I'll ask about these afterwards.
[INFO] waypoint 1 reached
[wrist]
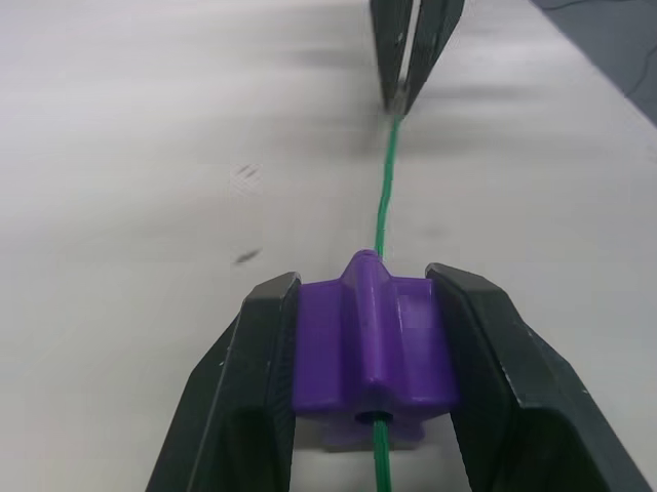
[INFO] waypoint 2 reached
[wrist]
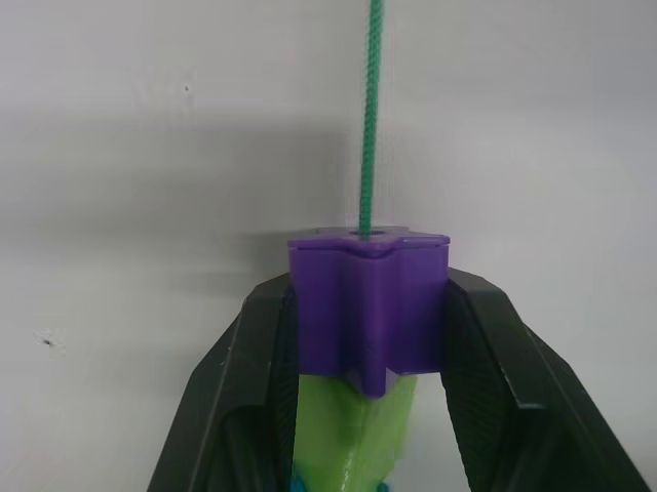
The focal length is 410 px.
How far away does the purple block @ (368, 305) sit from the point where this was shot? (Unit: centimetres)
7.6 centimeters.
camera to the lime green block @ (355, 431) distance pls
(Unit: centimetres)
9.2 centimeters.
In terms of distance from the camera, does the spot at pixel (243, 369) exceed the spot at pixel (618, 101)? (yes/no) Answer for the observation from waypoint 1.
No.
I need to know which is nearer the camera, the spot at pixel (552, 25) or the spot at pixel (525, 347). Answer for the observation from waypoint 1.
The spot at pixel (525, 347).
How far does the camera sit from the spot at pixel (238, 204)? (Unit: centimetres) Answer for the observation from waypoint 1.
14.8 centimeters.
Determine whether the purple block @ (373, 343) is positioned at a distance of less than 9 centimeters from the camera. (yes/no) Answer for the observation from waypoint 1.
Yes.
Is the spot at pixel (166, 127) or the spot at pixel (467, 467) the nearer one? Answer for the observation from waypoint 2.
The spot at pixel (467, 467).
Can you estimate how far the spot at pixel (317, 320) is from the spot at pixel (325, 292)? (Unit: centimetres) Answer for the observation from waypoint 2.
0.6 centimeters.
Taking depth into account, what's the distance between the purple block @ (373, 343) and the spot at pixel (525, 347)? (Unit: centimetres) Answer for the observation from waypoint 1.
2.4 centimeters.
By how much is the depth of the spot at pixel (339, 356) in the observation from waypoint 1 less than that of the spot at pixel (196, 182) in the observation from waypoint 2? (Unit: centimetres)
3.2 centimeters.
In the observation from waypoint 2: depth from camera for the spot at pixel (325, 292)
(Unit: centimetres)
8.2 centimeters.
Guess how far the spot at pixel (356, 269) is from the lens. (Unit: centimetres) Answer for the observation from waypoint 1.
8.2 centimeters.
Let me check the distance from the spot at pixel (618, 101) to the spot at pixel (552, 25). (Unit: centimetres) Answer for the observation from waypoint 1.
7.8 centimeters.
